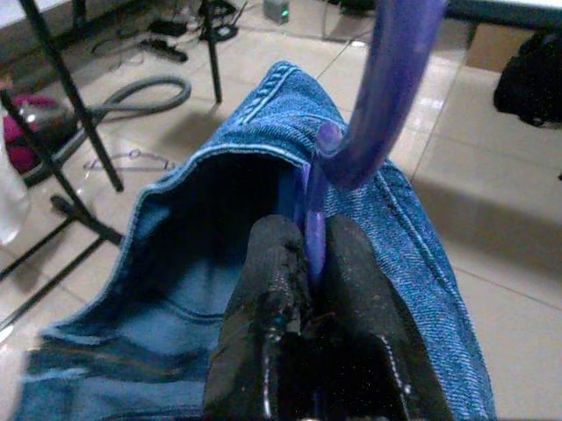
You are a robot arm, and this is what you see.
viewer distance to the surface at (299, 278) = 0.067 meters
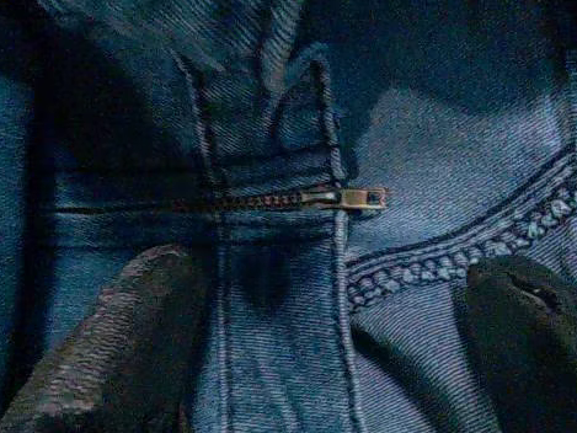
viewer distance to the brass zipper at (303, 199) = 0.105 meters
